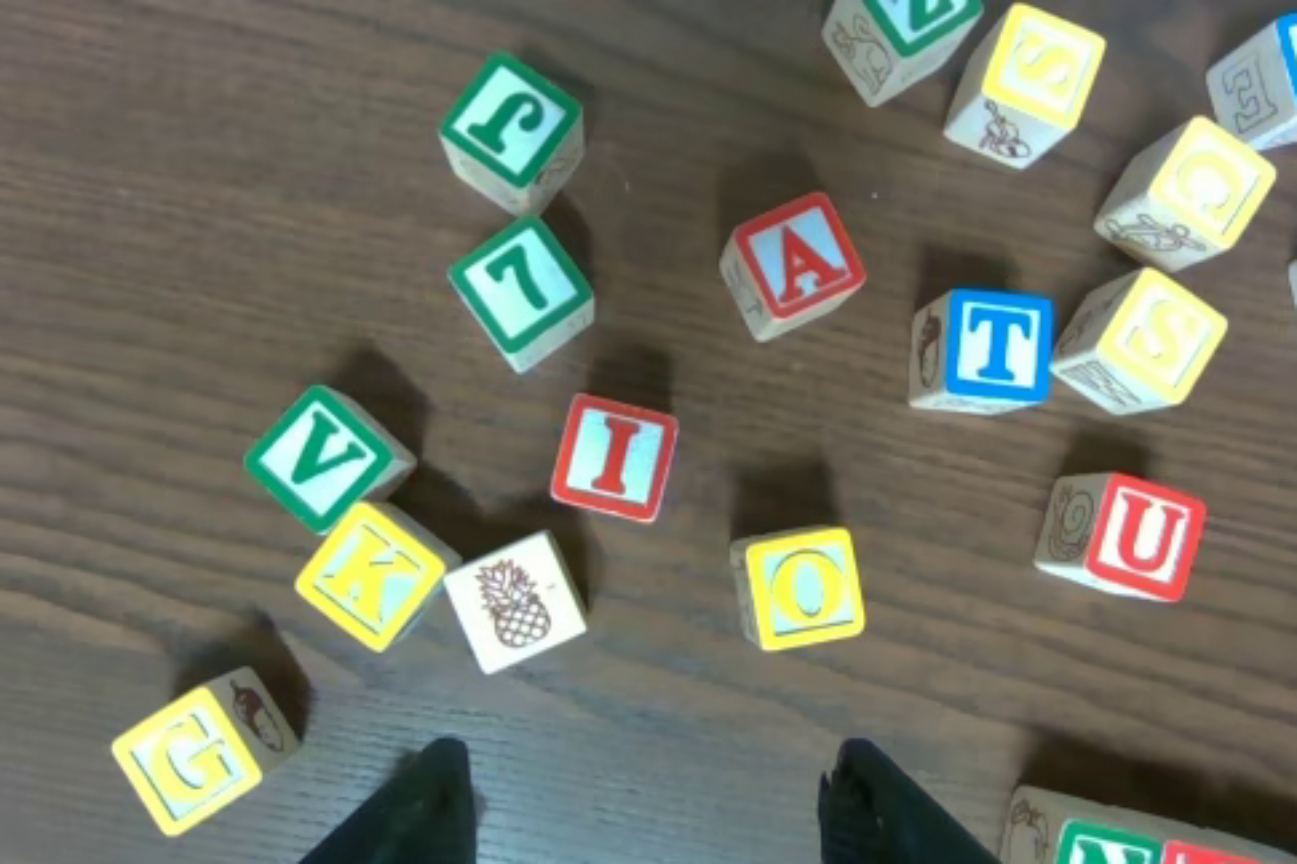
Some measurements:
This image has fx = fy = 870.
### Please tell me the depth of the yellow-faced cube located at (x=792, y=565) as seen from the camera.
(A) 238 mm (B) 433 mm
(A)

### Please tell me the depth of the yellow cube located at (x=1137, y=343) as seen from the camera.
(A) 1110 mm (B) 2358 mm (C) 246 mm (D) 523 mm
(C)

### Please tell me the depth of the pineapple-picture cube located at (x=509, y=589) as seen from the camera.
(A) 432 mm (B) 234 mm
(B)

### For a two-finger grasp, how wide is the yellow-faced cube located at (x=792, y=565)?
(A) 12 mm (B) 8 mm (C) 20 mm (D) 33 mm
(D)

